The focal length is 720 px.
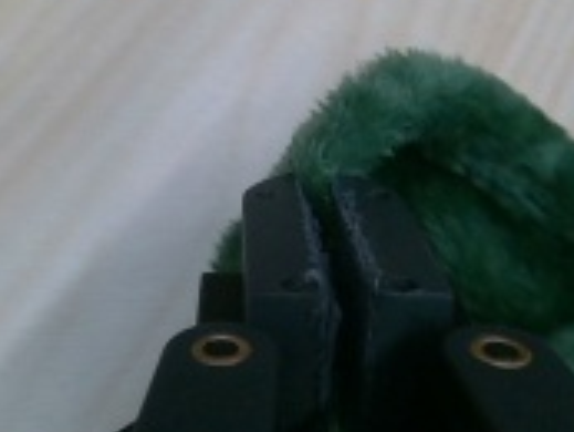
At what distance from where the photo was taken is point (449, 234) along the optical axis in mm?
134

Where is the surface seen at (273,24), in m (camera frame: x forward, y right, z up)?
(0.196, -0.004, 0.053)

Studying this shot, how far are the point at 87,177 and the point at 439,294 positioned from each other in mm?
117

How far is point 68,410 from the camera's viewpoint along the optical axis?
0.510 ft

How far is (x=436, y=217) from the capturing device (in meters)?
0.135

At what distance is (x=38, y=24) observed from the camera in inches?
7.49

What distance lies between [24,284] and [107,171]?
0.034m

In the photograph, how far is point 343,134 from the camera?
0.126 meters

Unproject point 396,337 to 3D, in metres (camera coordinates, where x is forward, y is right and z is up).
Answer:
(0.081, 0.012, -0.013)

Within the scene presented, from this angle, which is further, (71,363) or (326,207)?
(71,363)

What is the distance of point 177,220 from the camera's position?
0.569ft

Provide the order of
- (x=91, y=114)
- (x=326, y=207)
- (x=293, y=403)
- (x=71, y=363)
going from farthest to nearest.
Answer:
(x=91, y=114), (x=71, y=363), (x=326, y=207), (x=293, y=403)

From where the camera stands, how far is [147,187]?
17.6 cm

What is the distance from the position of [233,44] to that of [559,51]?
0.090 meters

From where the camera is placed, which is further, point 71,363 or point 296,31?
point 296,31

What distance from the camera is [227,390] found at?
0.068m

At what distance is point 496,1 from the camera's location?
20.5 cm

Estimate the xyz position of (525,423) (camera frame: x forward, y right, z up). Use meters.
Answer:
(0.065, 0.021, -0.018)

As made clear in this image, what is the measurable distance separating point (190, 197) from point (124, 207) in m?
0.016

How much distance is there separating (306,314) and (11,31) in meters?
0.145

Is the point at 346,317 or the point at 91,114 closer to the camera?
the point at 346,317

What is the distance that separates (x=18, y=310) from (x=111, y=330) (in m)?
0.022

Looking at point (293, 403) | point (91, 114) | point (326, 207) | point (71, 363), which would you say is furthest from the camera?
point (91, 114)
